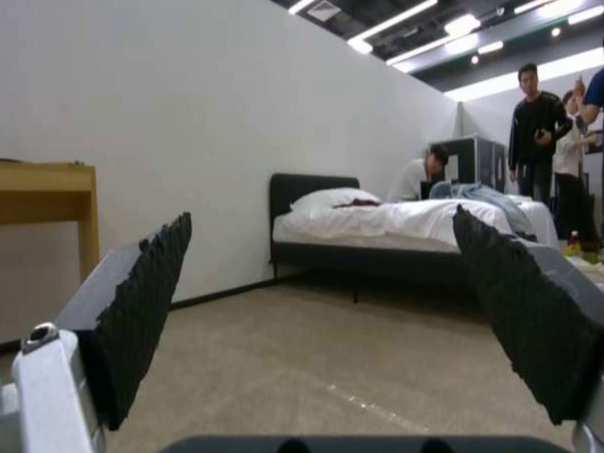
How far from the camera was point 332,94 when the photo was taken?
3860 mm

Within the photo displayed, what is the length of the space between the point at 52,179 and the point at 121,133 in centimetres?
67.0

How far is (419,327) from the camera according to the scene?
1.91 m

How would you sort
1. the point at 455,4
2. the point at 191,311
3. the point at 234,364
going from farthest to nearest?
the point at 455,4 > the point at 191,311 > the point at 234,364

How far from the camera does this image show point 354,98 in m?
4.16

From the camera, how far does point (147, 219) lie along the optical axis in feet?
7.64

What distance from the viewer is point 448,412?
1.14 m

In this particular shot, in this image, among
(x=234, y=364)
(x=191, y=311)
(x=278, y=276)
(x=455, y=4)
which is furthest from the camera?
(x=455, y=4)

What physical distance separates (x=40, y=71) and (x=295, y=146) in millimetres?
2123

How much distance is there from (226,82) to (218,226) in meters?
0.96

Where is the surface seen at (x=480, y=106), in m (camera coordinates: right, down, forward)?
(3.465, -1.747, 6.254)

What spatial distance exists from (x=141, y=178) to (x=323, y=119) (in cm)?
211.8

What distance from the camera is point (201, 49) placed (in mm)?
2665

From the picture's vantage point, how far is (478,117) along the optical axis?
628.8cm

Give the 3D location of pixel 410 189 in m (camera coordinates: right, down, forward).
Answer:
(1.231, -0.315, 3.654)

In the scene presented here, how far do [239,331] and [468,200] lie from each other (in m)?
1.54

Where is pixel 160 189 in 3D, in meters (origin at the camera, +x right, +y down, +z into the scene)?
(-1.060, -0.209, 2.404)

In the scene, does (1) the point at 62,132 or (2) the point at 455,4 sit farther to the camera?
(2) the point at 455,4

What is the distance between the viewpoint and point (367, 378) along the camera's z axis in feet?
4.53

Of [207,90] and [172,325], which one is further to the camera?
[207,90]

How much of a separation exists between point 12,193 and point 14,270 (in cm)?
40.3

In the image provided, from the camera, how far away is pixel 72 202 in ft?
6.12

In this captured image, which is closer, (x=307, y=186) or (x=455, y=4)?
(x=307, y=186)
